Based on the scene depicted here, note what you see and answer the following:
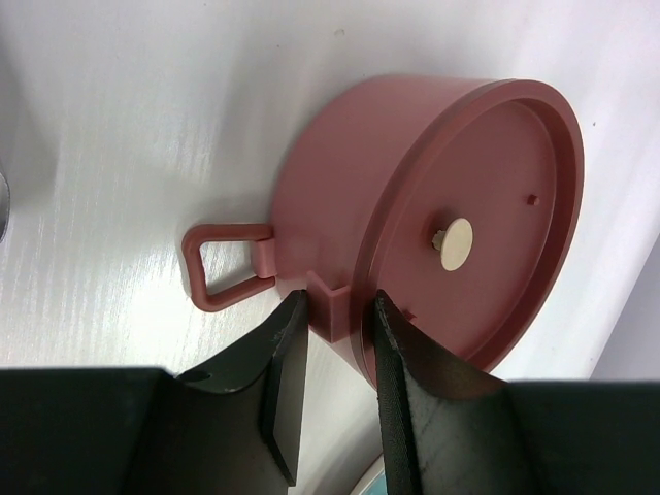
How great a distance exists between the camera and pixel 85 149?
131 mm

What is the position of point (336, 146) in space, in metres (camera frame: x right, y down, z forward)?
(0.000, -0.038, 0.150)

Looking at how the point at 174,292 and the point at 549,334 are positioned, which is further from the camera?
the point at 549,334

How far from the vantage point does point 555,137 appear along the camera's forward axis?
0.179 meters

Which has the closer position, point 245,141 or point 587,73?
point 245,141

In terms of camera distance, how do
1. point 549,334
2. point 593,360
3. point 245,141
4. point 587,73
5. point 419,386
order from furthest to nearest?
1. point 593,360
2. point 549,334
3. point 587,73
4. point 245,141
5. point 419,386

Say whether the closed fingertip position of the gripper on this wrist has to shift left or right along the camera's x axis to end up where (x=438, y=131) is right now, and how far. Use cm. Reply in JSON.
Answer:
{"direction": "right", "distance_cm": 3.2}

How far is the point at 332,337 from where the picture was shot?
0.134m

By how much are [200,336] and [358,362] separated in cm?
7.9

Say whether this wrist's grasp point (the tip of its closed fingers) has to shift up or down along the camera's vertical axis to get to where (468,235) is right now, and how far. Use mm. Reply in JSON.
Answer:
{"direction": "up", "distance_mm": 24}

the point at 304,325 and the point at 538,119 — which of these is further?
the point at 538,119

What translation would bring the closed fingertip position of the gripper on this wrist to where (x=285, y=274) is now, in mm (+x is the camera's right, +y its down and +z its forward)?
(-22, -8, 20)

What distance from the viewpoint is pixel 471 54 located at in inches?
8.71

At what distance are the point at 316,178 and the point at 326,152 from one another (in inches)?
0.45

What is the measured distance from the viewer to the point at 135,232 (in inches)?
5.87

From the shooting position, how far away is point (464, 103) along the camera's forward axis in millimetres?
131

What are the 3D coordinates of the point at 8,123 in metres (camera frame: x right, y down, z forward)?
(-0.096, -0.037, 0.117)

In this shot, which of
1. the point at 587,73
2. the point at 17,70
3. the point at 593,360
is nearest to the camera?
the point at 17,70

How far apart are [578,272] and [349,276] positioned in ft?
1.298

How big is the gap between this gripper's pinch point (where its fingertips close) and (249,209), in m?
0.058

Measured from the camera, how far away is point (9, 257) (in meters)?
0.128

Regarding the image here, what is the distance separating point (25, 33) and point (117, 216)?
0.192 ft

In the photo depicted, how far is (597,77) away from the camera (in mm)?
313

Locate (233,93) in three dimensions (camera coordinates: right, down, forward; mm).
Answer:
(-39, -59, 153)

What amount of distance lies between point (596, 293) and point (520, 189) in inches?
15.64

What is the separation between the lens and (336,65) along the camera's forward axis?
0.175 m

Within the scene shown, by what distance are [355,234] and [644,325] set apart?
2.233 ft
